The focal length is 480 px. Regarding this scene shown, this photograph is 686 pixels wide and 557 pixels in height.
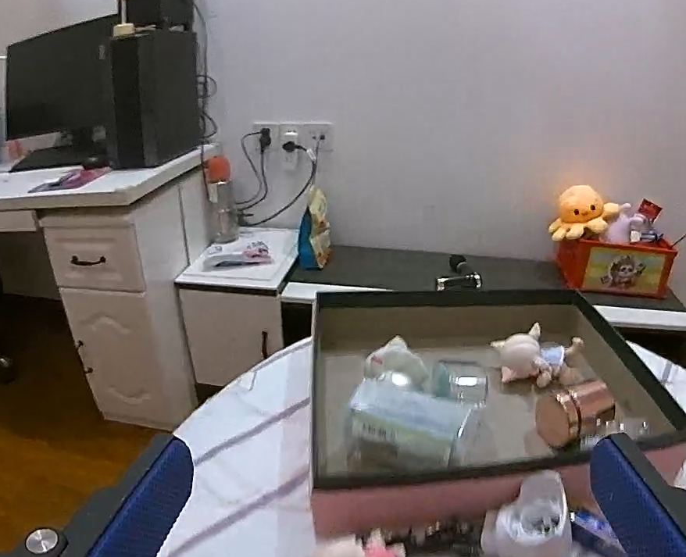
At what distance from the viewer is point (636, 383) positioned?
0.357 meters

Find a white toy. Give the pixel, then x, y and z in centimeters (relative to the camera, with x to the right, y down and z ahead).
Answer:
[395, 363], at (4.2, 6.8, 38.1)

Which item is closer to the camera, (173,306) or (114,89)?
(114,89)

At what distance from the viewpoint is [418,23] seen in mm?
1245

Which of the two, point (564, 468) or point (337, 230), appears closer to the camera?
point (564, 468)

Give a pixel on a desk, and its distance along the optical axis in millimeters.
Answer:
(70,223), 1058 millimeters

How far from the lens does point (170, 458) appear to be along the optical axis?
0.097m

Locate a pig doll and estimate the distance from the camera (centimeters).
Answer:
(528, 361), 40.6 centimeters

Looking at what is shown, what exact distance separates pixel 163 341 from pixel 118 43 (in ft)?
2.644

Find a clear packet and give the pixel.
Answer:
[411,422]

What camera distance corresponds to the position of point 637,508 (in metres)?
0.074

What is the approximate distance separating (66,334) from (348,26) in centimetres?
159.4

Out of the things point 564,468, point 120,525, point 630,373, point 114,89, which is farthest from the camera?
point 114,89

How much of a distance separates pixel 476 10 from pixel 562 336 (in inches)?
43.78

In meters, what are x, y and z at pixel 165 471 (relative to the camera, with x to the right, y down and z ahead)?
(-0.040, 0.041, 0.094)

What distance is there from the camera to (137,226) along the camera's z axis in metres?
1.077

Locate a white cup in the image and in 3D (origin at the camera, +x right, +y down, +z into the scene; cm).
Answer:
[532, 523], at (11.3, 14.9, 24.9)

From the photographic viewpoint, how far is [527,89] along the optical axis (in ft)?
4.164

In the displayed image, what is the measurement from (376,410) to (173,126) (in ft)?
3.923

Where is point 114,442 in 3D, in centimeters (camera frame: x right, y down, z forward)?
(-69.7, 48.1, 127.5)

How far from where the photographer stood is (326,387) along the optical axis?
423mm

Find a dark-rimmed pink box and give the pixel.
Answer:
(501, 492)

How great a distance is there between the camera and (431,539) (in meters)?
0.270
